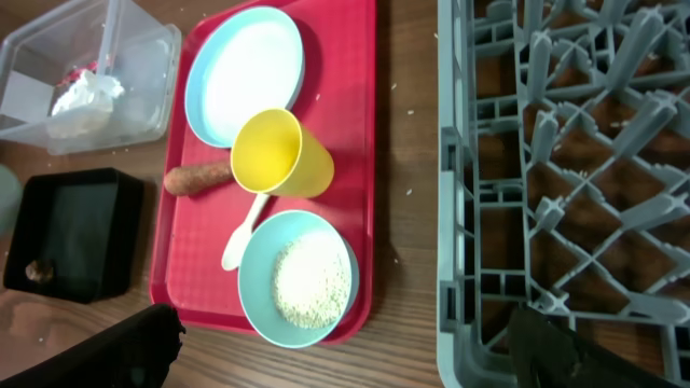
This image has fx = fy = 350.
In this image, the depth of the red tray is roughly 42.4 centimetres.
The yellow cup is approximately 9.1 centimetres in width.
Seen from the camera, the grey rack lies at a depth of 31.3 centimetres.
